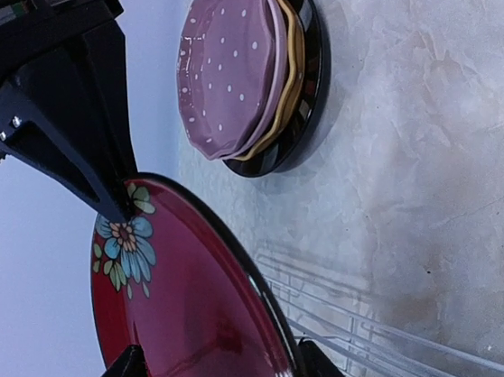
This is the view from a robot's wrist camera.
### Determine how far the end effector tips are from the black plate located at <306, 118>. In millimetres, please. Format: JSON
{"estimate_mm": 202}

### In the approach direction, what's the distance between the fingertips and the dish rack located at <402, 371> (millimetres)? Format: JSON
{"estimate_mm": 48}

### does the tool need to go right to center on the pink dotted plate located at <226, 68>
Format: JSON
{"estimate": true}

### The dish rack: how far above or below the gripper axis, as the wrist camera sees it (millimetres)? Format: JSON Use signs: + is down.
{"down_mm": 110}

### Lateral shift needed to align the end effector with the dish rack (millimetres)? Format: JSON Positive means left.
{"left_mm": -138}

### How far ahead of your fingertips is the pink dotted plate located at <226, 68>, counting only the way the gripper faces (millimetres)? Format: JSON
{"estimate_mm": 268}

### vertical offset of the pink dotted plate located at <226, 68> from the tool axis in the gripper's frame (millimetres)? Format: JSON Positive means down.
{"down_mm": -73}

